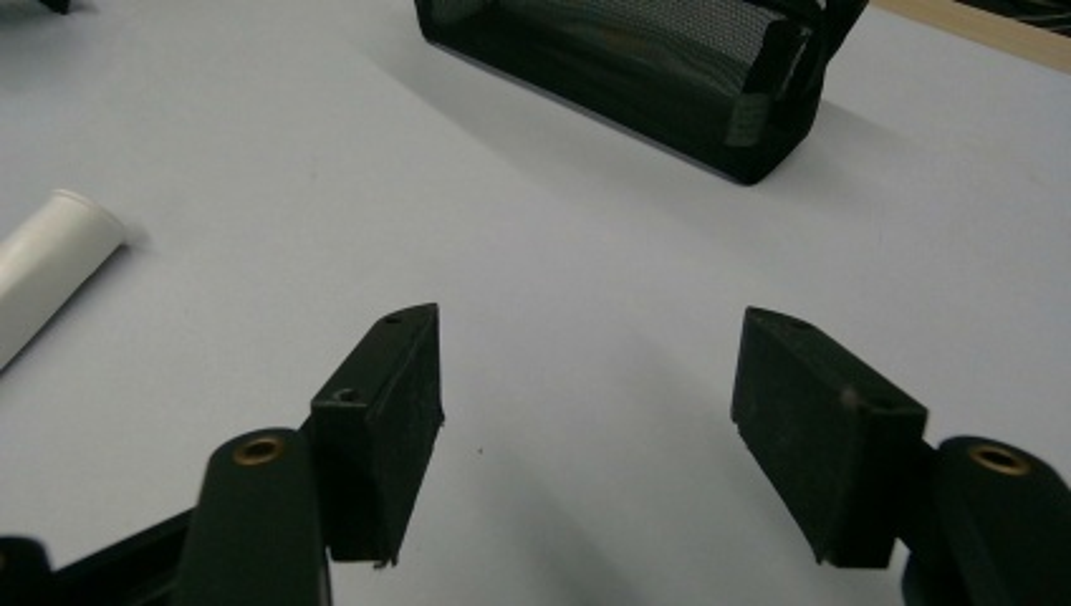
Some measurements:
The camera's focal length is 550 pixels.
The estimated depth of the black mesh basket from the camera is 0.20 m.
